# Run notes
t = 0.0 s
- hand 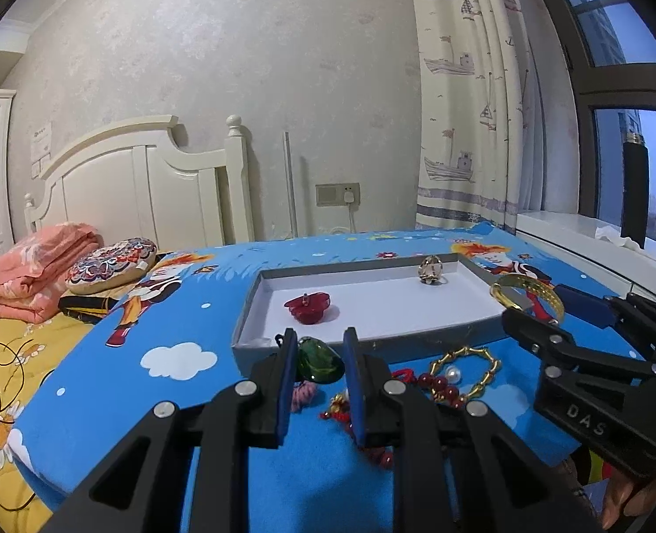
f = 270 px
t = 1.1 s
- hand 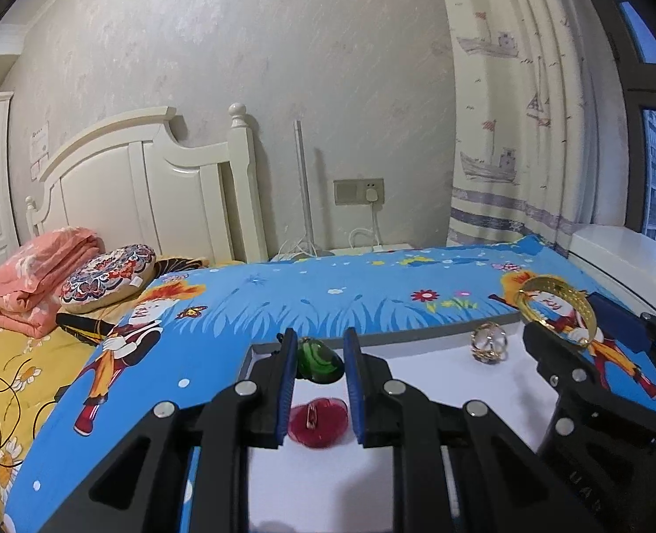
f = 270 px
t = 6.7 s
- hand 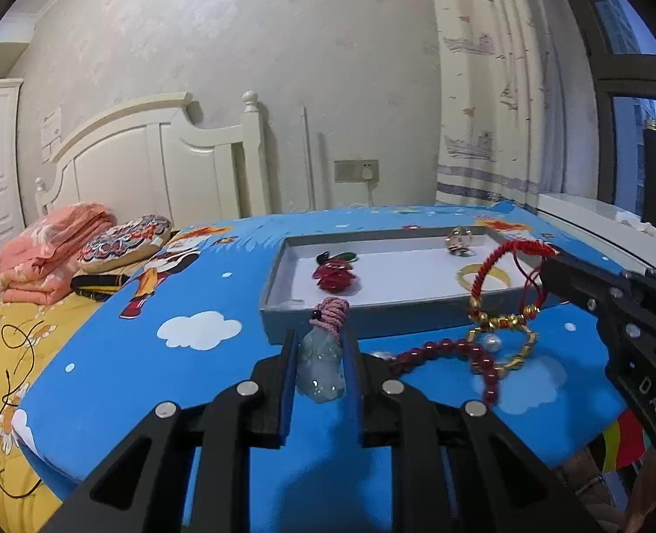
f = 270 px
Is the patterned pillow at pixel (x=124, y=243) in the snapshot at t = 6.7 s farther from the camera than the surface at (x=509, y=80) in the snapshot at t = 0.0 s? yes
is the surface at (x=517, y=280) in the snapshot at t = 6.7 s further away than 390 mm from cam no
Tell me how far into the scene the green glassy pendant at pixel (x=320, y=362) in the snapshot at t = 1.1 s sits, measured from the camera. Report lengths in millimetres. 114 mm
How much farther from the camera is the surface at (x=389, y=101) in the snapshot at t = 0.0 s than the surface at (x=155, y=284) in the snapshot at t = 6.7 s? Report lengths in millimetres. 623 mm
